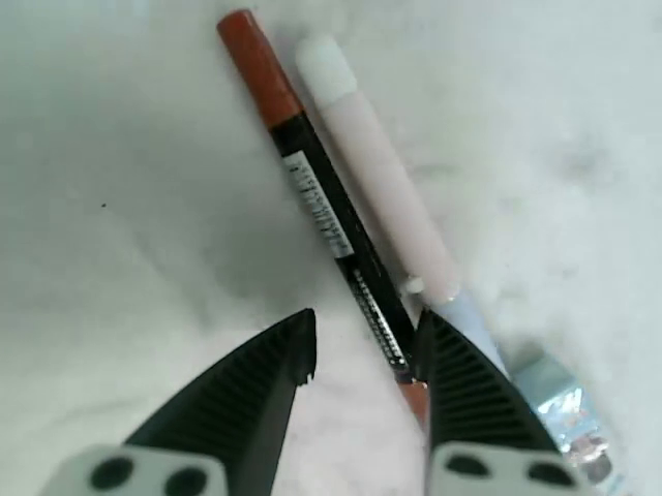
(1) How far away does point (166, 120) sit from the point where this was shot? [m]
Solution: about 0.115 m
(2) How far away does point (71, 107) sit from the point where this was shot? [m]
Solution: about 0.111 m
(3) How far away does point (421, 112) sit from the point where this was shot? [m]
Solution: about 0.125 m
